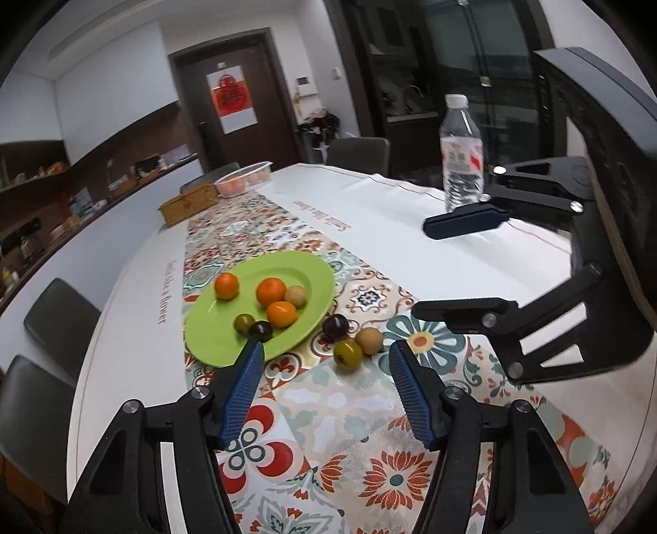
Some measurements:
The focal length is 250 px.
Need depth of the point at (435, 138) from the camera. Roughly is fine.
213cm
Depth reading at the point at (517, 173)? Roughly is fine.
11cm
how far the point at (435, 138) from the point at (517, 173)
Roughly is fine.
264cm
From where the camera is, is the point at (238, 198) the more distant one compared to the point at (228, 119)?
no
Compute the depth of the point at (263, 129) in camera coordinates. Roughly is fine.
212cm
